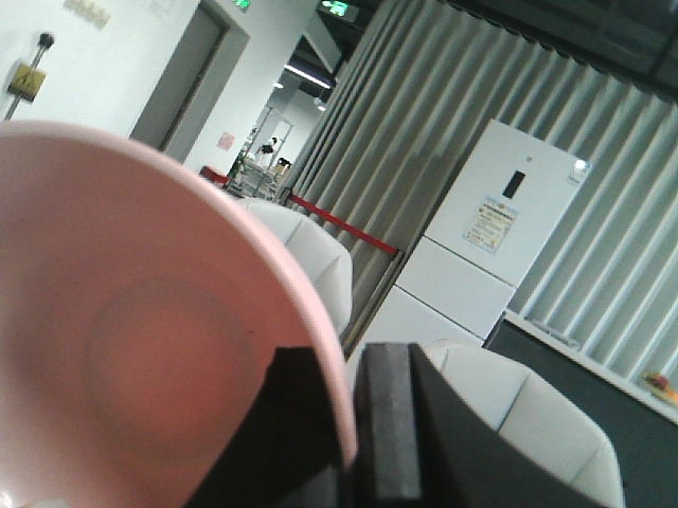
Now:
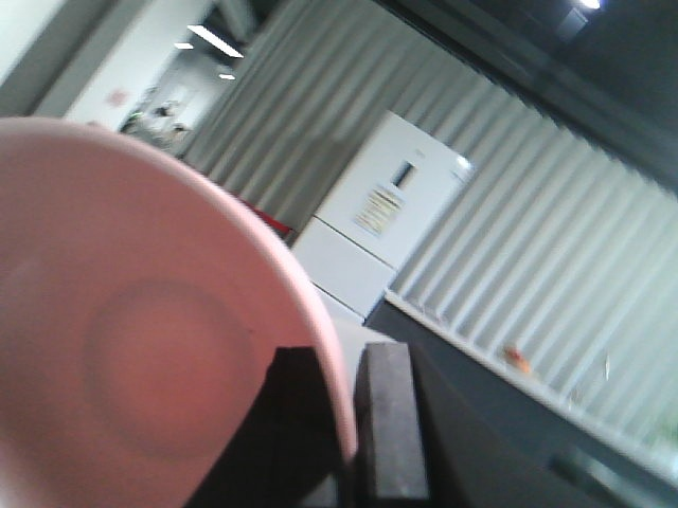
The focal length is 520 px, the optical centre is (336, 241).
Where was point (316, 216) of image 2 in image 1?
[425, 235]
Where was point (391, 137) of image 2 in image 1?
[496, 146]
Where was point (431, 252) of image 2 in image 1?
[552, 263]
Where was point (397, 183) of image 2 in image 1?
[509, 194]
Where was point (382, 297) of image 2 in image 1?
[502, 317]
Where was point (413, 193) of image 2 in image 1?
[526, 202]
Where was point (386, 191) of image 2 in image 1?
[496, 203]
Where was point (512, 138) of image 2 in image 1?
[633, 131]
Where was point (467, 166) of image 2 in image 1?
[583, 167]
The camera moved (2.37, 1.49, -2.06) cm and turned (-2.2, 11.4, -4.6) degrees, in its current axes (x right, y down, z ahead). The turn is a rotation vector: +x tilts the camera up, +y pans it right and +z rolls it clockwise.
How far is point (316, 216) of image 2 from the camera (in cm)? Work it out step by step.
Same point in image 1: (425, 235)
Lens distortion: small
With the camera's turn undone = (425, 235) rotated by (2.2, -11.4, 4.6) degrees = (322, 218)
Shift in x = 322 - 316 = 6 px, too small to triangulate
Depth by eye ≈ 295.8 cm
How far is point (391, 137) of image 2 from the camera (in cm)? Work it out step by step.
Same point in image 1: (496, 146)
Lens distortion: small
With the camera's turn undone = (496, 146) rotated by (2.2, -11.4, 4.6) degrees = (396, 138)
Shift in x = 396 - 391 = 5 px, too small to triangulate
Depth by eye ≈ 294.3 cm
